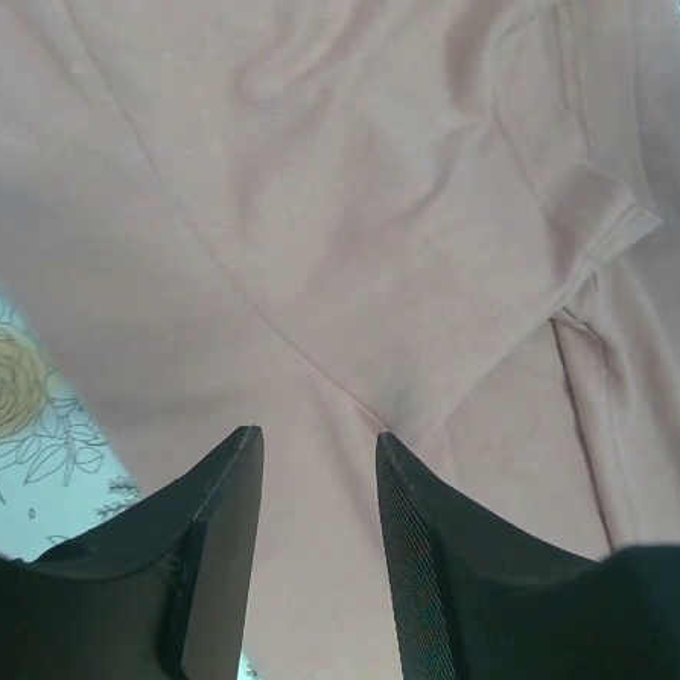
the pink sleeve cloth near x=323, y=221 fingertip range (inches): 3.7
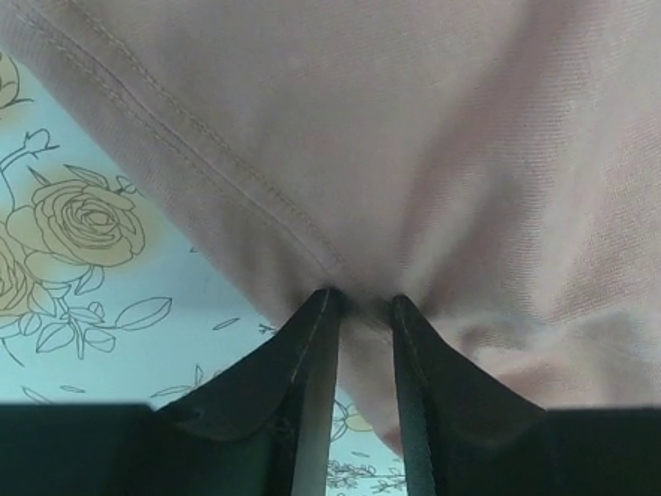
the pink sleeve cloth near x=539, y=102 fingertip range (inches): 2.6
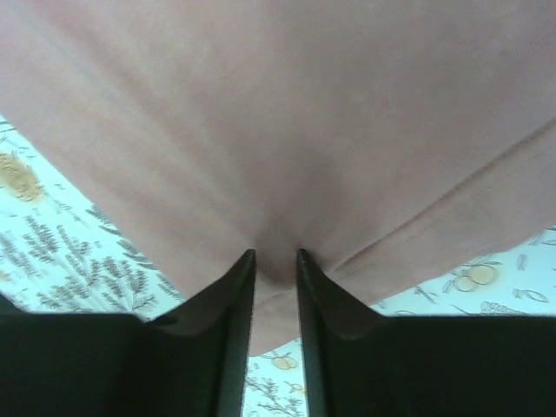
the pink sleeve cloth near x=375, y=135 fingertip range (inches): 2.6
